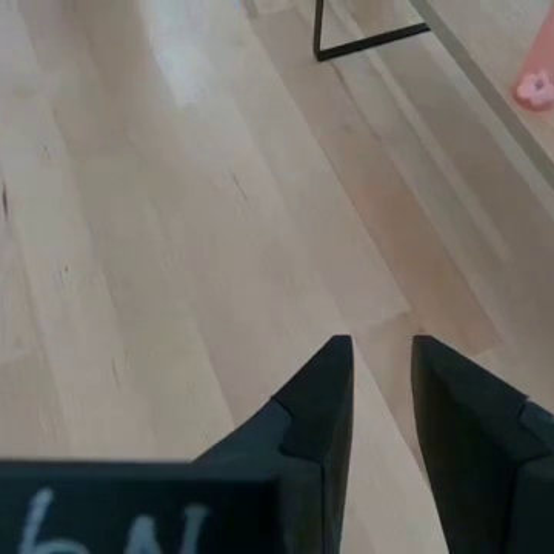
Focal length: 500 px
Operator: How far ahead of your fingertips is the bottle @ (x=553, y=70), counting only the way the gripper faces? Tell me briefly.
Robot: Around 16.1 centimeters to go.
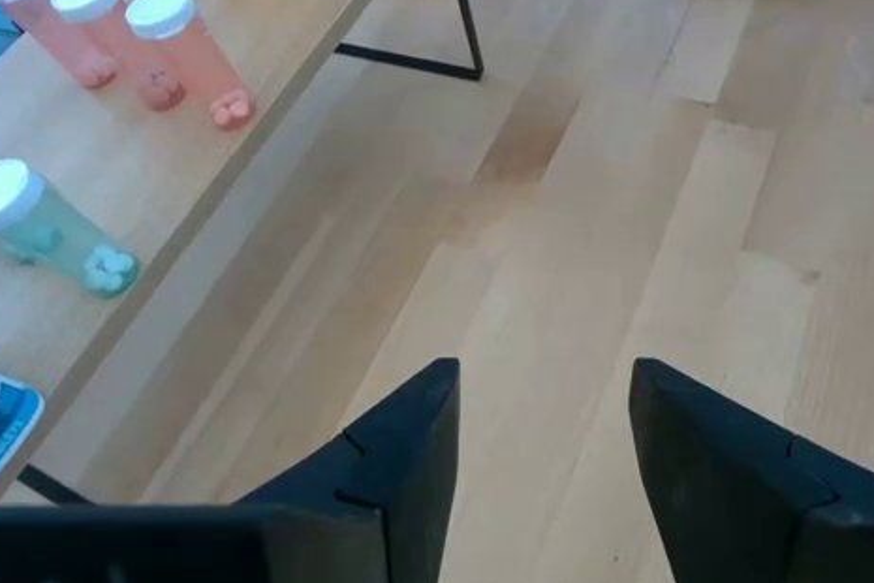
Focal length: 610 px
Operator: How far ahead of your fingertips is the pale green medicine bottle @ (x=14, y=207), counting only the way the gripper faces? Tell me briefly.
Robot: Around 10.6 centimeters to go.
